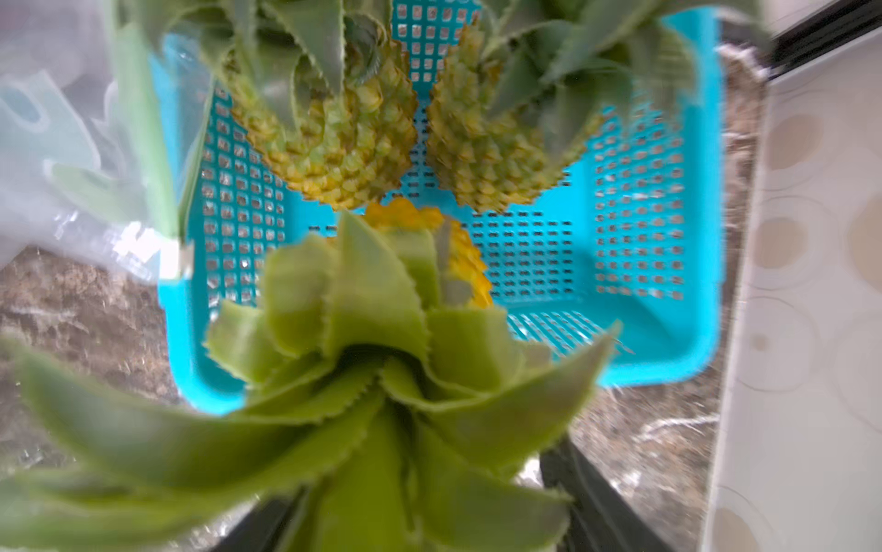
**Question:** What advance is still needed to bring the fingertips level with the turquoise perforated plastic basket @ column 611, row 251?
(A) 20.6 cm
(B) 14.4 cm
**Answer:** (A)

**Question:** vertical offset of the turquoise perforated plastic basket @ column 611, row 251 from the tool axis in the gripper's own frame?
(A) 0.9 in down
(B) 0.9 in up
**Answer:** (A)

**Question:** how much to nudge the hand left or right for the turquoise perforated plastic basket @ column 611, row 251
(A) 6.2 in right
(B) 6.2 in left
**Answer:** (A)

